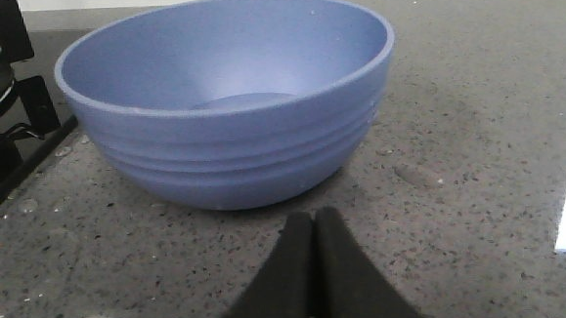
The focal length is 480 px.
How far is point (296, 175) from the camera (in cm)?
18.9
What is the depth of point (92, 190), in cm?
24.7
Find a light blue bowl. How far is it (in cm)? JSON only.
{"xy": [213, 130], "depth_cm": 16.0}
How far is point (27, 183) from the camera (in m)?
0.255
